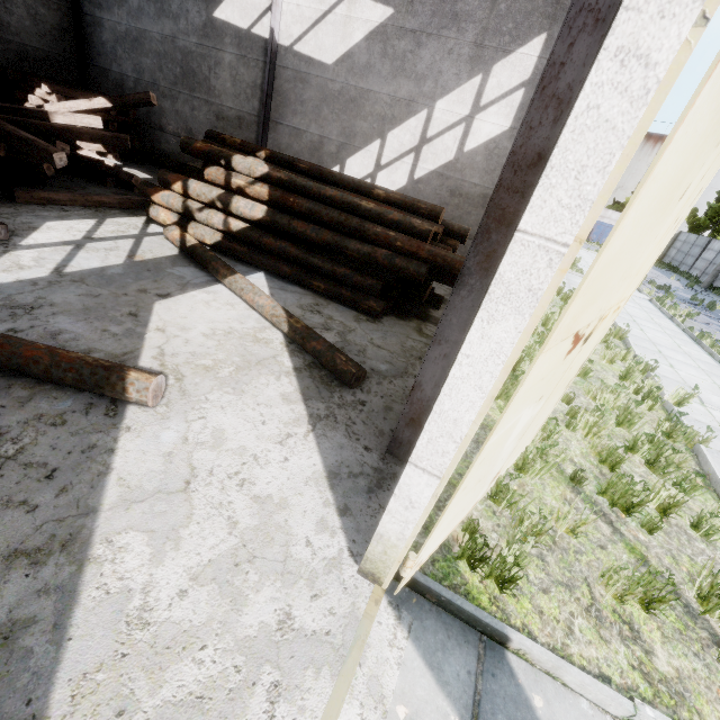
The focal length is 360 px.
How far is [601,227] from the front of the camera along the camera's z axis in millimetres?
38312

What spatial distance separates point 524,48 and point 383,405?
896 cm

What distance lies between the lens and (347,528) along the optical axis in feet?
9.62

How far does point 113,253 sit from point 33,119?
457 cm

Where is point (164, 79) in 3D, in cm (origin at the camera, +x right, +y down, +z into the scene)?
(-639, -919, 1178)

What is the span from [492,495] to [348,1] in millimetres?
11736

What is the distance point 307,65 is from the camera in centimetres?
992

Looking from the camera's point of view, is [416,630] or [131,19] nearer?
[416,630]

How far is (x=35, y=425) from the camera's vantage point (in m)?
2.98

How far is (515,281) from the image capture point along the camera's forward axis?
147 centimetres

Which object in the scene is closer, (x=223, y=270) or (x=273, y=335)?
(x=273, y=335)

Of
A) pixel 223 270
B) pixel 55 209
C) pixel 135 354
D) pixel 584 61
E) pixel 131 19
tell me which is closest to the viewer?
pixel 584 61

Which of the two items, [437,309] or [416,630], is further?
[437,309]

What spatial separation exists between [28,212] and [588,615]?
10.1 meters

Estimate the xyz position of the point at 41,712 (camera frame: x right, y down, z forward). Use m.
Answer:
(-1.51, 1.68, 1.71)

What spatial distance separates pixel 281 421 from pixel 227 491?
3.20ft

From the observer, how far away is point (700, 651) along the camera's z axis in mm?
2932

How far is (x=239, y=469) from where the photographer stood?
3.14 meters

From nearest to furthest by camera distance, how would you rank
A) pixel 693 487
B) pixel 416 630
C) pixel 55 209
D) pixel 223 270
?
pixel 416 630 < pixel 693 487 < pixel 223 270 < pixel 55 209

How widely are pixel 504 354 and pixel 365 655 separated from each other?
2.07 m

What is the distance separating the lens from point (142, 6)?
36.6 ft

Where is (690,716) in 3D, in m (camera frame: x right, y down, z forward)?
(2.31, 2.49, 2.51)

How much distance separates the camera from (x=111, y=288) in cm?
514
